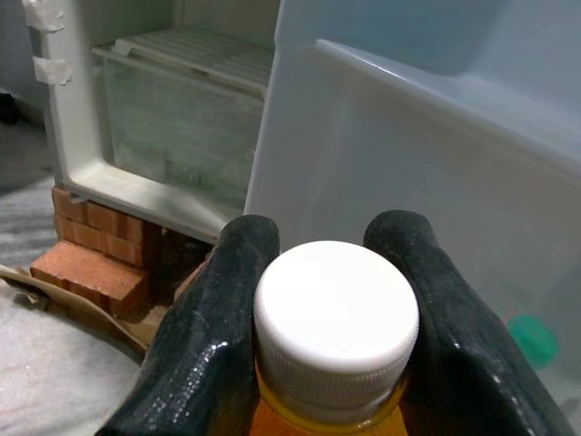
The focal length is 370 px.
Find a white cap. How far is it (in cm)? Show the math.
Location: (336, 308)
Opposite edges: (256, 331), (417, 331)
Apparent span = 417 - 256 = 161 px
True span ≈ 2.6 cm
Distance from the camera = focal length · true span / apparent span = 370 · 2.6 / 161 = 6.0 cm
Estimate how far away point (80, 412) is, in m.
0.611
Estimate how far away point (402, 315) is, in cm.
6.1
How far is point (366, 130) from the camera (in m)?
0.304
